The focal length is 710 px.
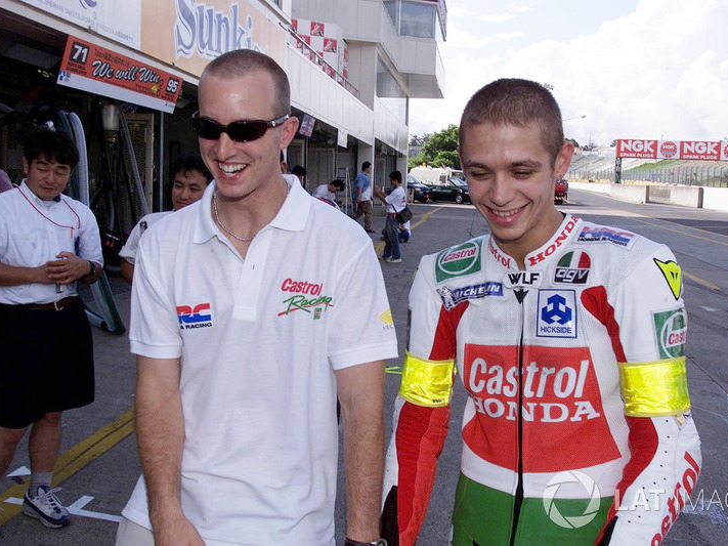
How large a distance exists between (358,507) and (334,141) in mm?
28044

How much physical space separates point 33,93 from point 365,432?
36.7ft

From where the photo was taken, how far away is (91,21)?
8862 mm

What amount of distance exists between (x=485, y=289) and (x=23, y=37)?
376 inches

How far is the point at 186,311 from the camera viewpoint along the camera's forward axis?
199cm

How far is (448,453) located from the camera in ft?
16.1

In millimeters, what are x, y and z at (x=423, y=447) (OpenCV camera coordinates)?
(164, 481, 1956)

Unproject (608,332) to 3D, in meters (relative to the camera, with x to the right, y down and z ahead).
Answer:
(0.63, 0.15, 1.82)

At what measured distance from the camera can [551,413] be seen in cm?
186

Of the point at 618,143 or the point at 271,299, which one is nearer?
the point at 271,299

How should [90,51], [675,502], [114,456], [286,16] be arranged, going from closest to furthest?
[675,502] → [114,456] → [90,51] → [286,16]

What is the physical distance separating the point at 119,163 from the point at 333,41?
64.1ft

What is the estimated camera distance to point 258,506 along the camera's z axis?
1.88 m

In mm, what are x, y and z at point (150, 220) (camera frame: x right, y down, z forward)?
(-1327, -324, 4438)

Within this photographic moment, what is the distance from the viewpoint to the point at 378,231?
2218 centimetres

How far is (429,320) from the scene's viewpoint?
2041mm

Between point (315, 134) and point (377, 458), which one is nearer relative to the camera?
point (377, 458)

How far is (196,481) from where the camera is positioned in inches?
76.2

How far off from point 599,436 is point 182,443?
3.72 ft

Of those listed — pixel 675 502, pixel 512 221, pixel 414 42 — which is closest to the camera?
pixel 675 502

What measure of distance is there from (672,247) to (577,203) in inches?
1327

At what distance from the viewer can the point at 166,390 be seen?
79.6 inches

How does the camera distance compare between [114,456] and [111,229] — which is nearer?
[114,456]
